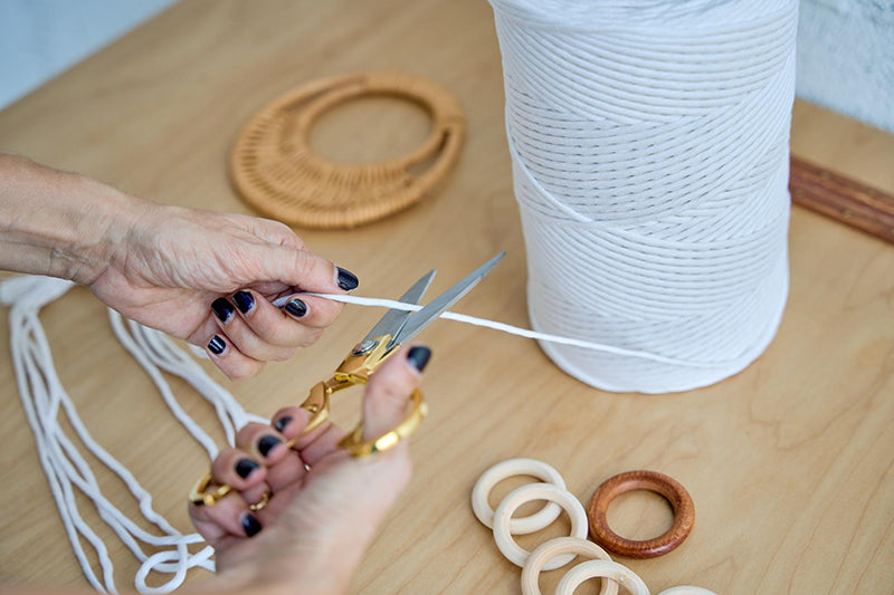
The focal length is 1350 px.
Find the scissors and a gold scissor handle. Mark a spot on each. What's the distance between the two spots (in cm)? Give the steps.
Scissors: at (363, 371), depth ≈ 59.2 cm
Gold scissor handle: at (321, 414), depth ≈ 57.6 cm
Gap across the image ≈ 2.5 cm
Depth gap = 59.2 - 57.6 = 1.6 cm
Straight-line distance = √(gap across the image² + depth gap²) = √(2.5² + 1.6²) = 3.0 cm
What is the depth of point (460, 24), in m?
0.972
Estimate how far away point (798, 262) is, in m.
0.753
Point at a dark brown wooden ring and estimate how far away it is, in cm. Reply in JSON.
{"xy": [640, 483], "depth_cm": 65.4}
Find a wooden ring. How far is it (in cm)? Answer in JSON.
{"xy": [331, 182], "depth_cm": 84.2}
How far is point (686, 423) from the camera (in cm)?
68.4
